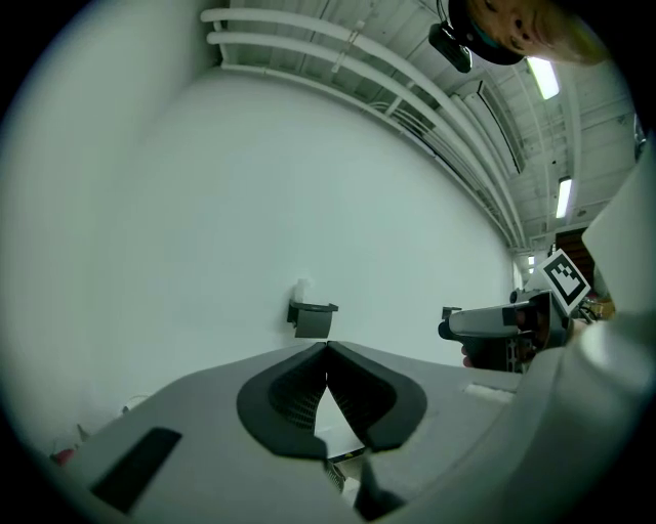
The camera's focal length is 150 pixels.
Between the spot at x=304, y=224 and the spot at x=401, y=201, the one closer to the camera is the spot at x=304, y=224.
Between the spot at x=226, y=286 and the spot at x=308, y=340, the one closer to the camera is the spot at x=226, y=286.
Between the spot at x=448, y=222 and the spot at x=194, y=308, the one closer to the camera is the spot at x=194, y=308.
